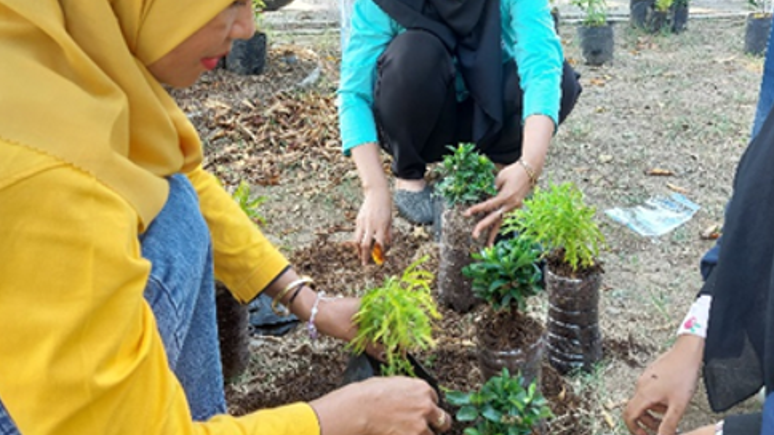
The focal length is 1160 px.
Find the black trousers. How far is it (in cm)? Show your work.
Pixel: (438, 109)
Edges: (373, 101), (566, 117)
Size in the image = √((566 - 373)² + (117 - 101)²) = 194 px
Physical size ≈ 47.8 cm
Depth = focal length · physical size / size in the image = 1160 · 47.8 / 194 = 285.8 cm
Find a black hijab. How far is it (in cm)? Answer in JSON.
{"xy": [461, 11], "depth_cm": 286.5}
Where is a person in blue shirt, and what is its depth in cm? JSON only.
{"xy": [450, 63], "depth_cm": 284.6}
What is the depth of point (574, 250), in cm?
235.0
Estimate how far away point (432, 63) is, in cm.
280.2
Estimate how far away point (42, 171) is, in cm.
156.0
